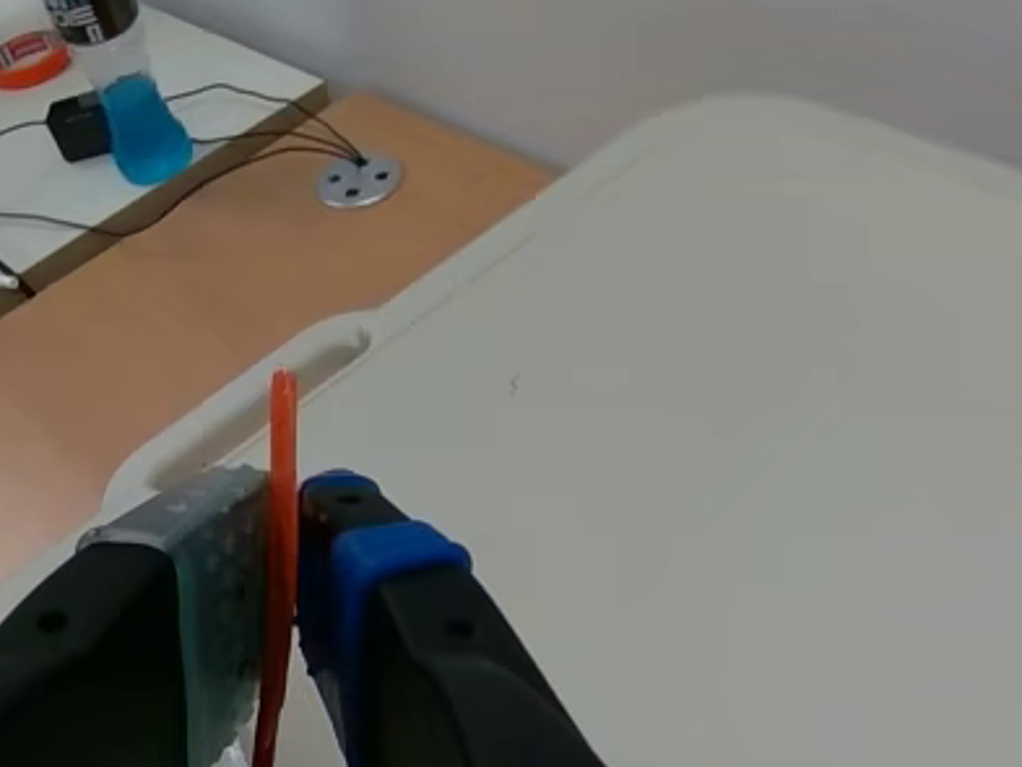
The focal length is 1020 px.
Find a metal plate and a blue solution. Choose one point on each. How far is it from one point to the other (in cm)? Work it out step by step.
Metal plate: at (349, 185), depth ~ 85.0 cm
Blue solution: at (146, 139), depth ~ 88.2 cm
Gap across the image ~ 18.5 cm
Depth gap = 88.2 - 85.0 = 3.2 cm
Straight-line distance = sqrt(gap across the image**2 + depth gap**2) = sqrt(18.5**2 + 3.2**2) = 18.8 cm
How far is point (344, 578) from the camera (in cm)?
10.2
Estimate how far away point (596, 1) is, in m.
0.67
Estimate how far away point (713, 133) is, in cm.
44.3
